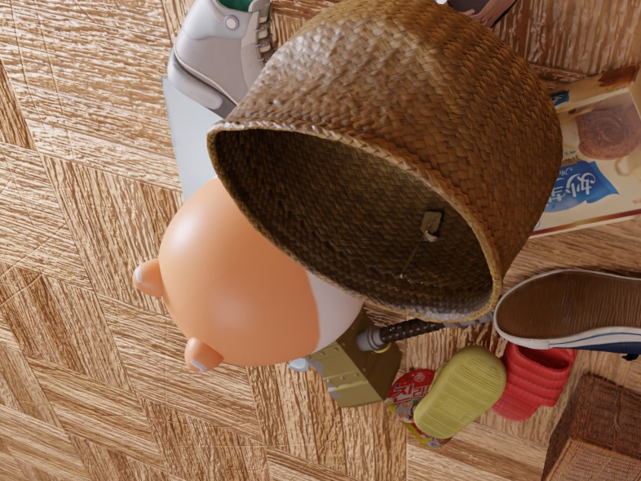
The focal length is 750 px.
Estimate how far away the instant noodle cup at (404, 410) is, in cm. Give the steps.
Edge pixels: (412, 369), (429, 447)
Real size parallel to the image plane ~ 12.9 cm
Size in the image = sqrt((429 - 412)**2 + (447 - 369)**2) = 80 px
Distance = focal length * real size / size in the image = 750 * 12.9 / 80 = 120.9 cm
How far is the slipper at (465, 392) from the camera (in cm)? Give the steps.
Edge pixels: (495, 355), (422, 432)
Real size parallel to the image plane ~ 15.6 cm
Size in the image = sqrt((495 - 422)**2 + (432 - 355)**2) = 106 px
Distance = focal length * real size / size in the image = 750 * 15.6 / 106 = 110.4 cm
